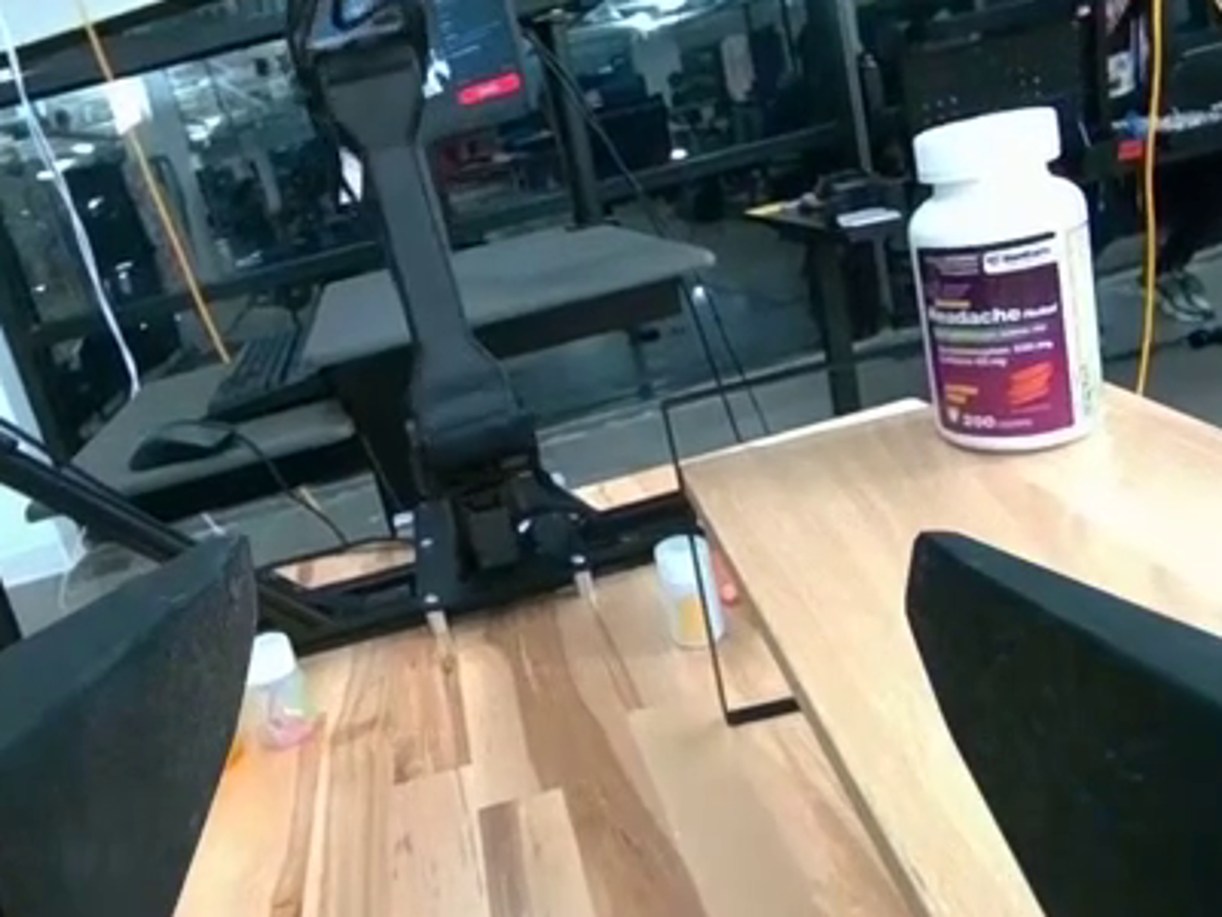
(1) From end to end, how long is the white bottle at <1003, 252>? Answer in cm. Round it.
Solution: approx. 13 cm
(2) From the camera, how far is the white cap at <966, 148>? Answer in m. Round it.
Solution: approx. 0.37 m
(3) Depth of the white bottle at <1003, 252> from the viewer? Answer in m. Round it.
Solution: approx. 0.38 m
